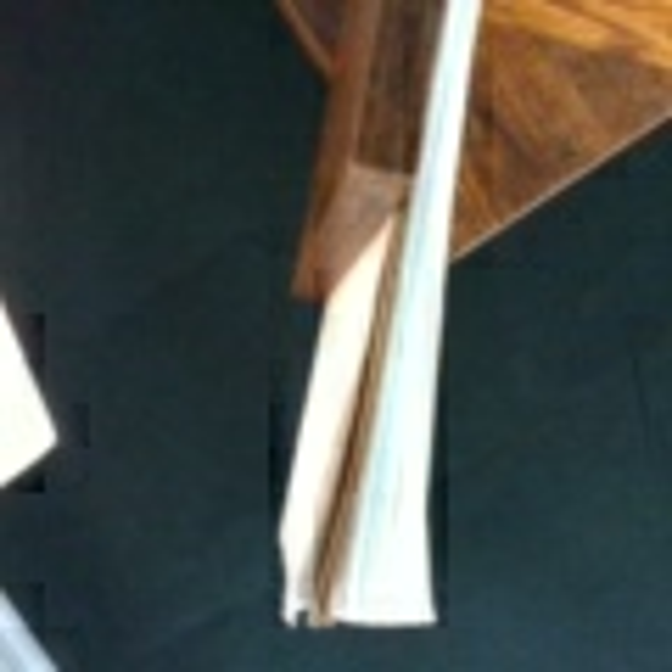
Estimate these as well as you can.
Question: How far away does the surface at (142, 165) sit from the point where this was shot? Roughly is fine.
Answer: 0.58 meters

Question: Compute the depth of the surface at (652, 562) in camera coordinates. Roughly is fine.
Answer: 0.57 meters

Question: Of the surface at (478, 232) and the surface at (182, 529), which sits deeper in the scene?
Answer: the surface at (182, 529)

Question: Checking: how far is the surface at (221, 198) from my camera right now? Roughly is fine.
Answer: 0.58 meters

Question: How far is the surface at (462, 316) from me, looking through this camera? Roughly is fine.
Answer: 0.56 meters

Question: Tell me the distance between the camera and the surface at (478, 92). Roughly is fine.
Answer: 0.31 meters

Question: So how far is the surface at (142, 165) from the surface at (221, 198)? Roughly is fine.
Answer: 0.06 meters

